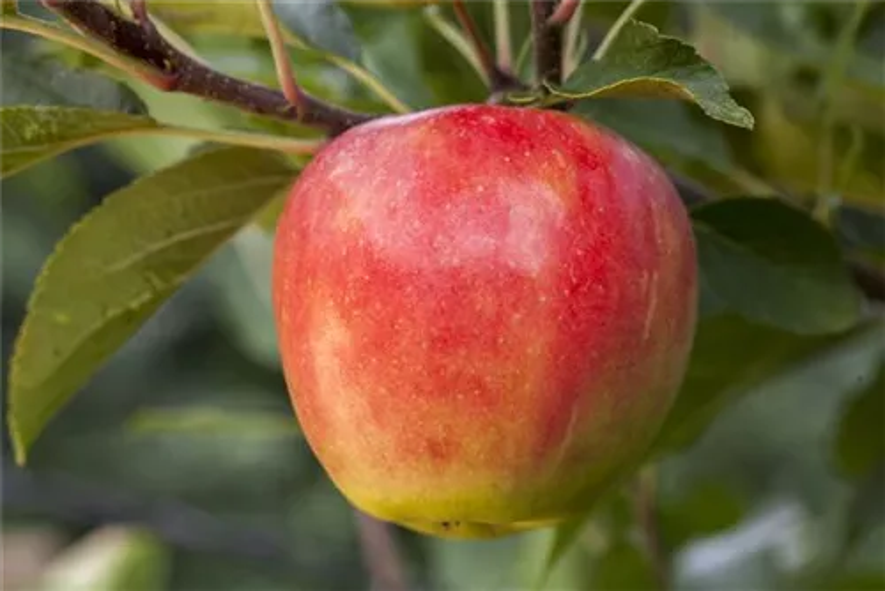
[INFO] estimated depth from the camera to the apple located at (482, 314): 0.397 m
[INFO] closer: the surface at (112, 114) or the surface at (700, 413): The surface at (112, 114)
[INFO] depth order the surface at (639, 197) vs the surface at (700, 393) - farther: The surface at (700, 393)
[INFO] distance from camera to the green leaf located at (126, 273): 0.465 m
